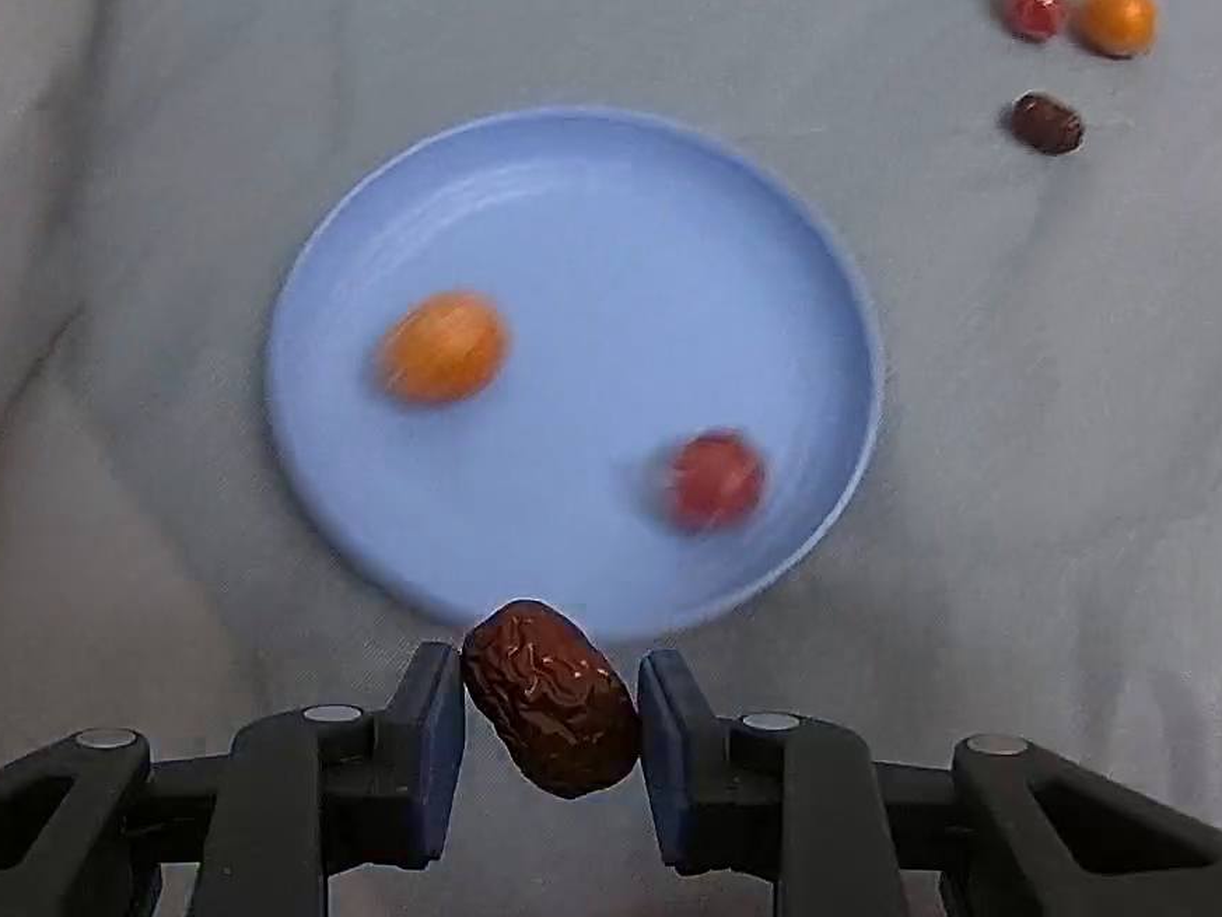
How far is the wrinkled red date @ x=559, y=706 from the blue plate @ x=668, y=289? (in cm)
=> 24.6cm
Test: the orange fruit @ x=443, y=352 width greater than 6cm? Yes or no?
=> No.
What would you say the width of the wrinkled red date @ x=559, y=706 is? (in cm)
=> Somewhere near 1.8cm.
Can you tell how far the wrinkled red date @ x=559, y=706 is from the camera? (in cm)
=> I'd estimate 13.5cm.
